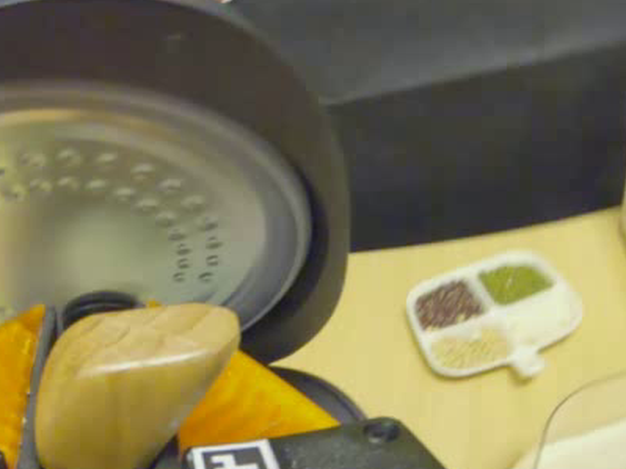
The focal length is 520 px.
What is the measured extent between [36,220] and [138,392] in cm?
10.3

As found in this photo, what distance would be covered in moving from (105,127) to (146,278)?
7.2 cm

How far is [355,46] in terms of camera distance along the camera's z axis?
0.654 m

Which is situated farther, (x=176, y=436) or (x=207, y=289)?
(x=207, y=289)

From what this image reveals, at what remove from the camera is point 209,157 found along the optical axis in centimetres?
14.7

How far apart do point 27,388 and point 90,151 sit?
7.8 cm

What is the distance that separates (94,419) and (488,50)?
2.314 ft

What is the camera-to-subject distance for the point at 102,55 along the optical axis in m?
0.108

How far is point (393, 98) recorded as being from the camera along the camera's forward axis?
0.686 meters

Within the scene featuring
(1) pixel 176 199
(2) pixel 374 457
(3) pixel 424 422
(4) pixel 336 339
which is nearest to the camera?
(2) pixel 374 457

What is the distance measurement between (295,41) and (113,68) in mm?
594

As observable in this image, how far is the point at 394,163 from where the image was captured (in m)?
0.732

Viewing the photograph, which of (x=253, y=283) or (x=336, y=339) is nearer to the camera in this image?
(x=253, y=283)

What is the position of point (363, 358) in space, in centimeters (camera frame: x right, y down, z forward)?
(5.9, 13.7, 48.9)

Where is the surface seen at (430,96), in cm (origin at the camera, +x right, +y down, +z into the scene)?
(17.6, -19.9, 68.2)

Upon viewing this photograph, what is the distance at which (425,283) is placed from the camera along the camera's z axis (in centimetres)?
57.0

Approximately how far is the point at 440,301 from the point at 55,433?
1.612ft

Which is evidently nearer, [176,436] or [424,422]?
[176,436]

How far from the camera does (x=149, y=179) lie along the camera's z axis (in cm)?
14.9

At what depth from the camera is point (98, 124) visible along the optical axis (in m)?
0.125

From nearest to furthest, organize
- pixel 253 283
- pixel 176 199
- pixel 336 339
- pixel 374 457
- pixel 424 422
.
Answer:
pixel 374 457, pixel 176 199, pixel 253 283, pixel 424 422, pixel 336 339

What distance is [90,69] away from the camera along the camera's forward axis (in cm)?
10.9

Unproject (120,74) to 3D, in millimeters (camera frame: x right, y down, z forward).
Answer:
(-47, -45, 114)
